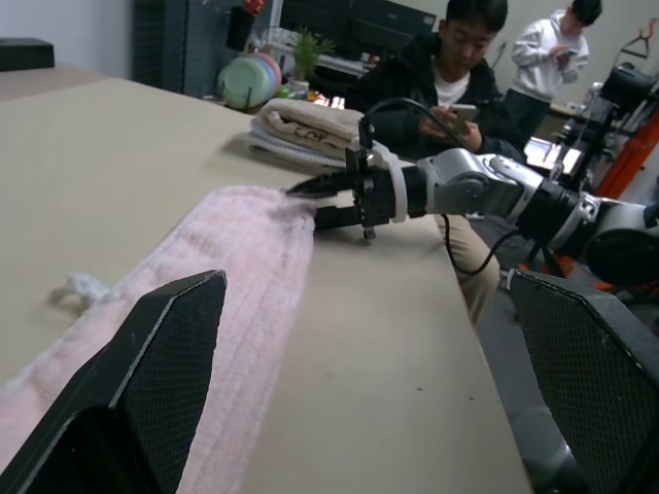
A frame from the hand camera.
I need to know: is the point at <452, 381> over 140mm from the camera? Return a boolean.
true
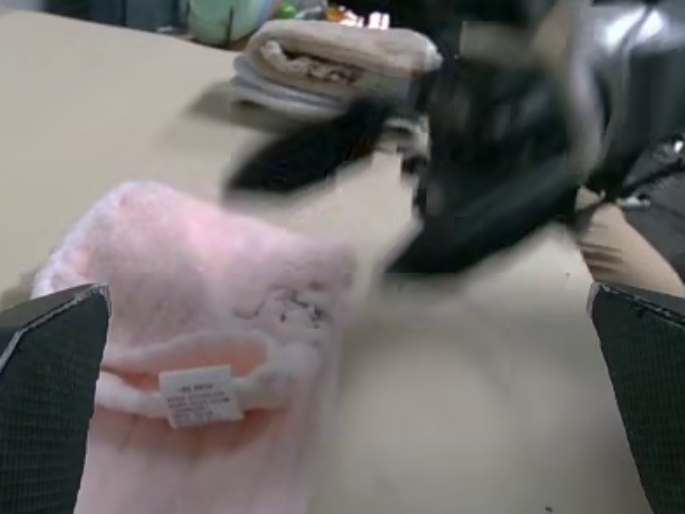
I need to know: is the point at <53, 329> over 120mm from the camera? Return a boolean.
false
